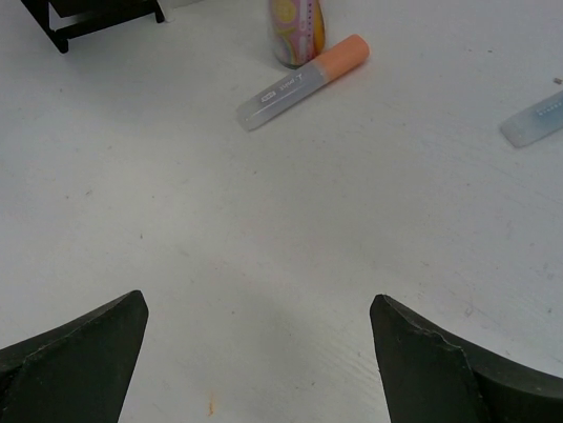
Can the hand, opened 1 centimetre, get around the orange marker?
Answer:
no
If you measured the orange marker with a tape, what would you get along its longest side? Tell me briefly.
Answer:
It comes to about 11.8 centimetres.
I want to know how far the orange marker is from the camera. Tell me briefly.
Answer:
The camera is 32.6 centimetres from the orange marker.
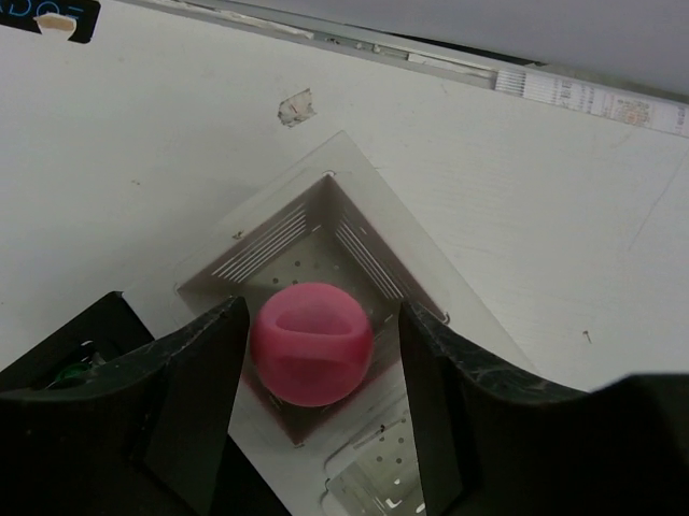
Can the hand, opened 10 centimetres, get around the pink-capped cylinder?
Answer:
yes
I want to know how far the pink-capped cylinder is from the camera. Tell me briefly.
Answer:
The camera is 13.5 centimetres from the pink-capped cylinder.
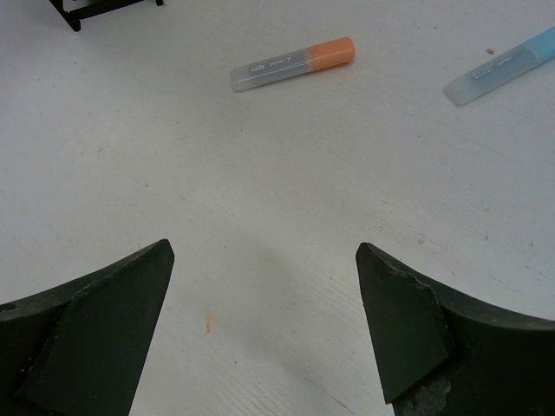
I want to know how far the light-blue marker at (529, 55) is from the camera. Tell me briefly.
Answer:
The camera is 28.6 centimetres from the light-blue marker at (529, 55).
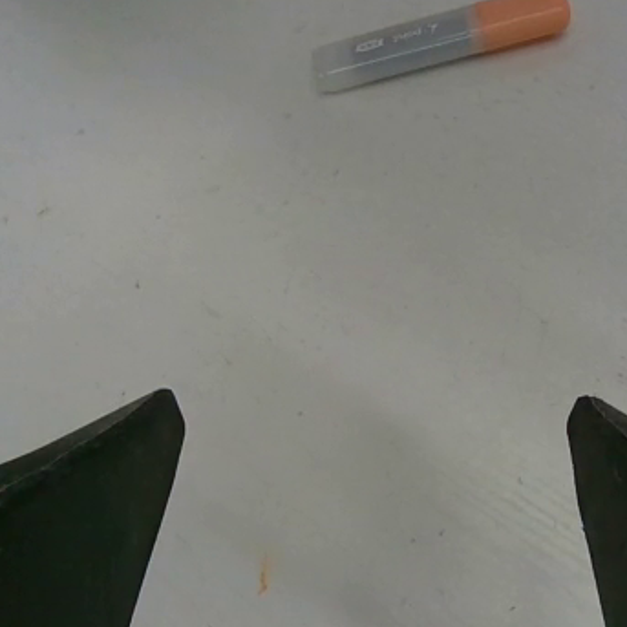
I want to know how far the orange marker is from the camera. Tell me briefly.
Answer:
The camera is 31.8 centimetres from the orange marker.
